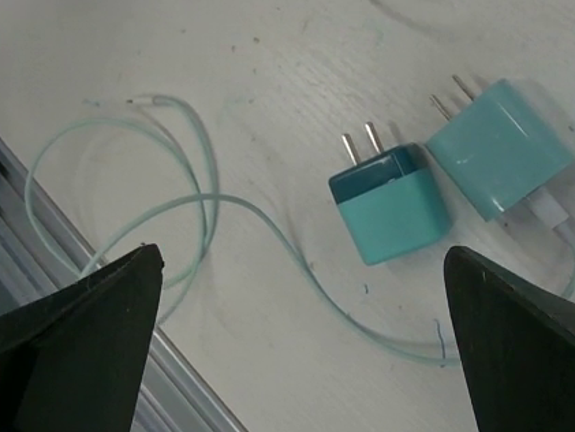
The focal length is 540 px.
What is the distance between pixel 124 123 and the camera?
0.34 meters

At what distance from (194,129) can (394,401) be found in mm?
185

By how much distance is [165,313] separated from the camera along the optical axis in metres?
0.35

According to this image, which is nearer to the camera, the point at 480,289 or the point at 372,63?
the point at 480,289

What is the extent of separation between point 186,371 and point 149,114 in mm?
163

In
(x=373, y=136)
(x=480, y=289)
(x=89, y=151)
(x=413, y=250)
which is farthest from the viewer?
(x=89, y=151)

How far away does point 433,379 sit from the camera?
266 millimetres

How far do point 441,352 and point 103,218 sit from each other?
23.4 cm

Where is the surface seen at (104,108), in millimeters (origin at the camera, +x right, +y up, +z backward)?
(-117, 69, -346)

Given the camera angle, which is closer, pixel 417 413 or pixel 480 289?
pixel 480 289

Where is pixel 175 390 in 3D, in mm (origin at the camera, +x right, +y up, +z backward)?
(-72, -113, -354)

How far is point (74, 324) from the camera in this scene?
0.10 meters

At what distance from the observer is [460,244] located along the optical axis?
24.7cm

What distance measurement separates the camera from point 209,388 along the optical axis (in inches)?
13.50

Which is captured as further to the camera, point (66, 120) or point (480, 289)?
point (66, 120)

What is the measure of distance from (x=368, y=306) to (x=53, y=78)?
0.26 meters

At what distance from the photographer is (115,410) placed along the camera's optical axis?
11.6cm

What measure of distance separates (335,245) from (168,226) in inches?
4.48

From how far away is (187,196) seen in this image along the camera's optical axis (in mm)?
323

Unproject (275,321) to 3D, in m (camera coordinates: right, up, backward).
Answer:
(-0.007, -0.060, -0.308)

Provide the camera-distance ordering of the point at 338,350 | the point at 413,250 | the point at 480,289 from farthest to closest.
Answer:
the point at 338,350 > the point at 413,250 > the point at 480,289

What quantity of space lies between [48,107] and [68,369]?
32.3cm

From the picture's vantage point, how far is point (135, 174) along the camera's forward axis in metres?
0.34
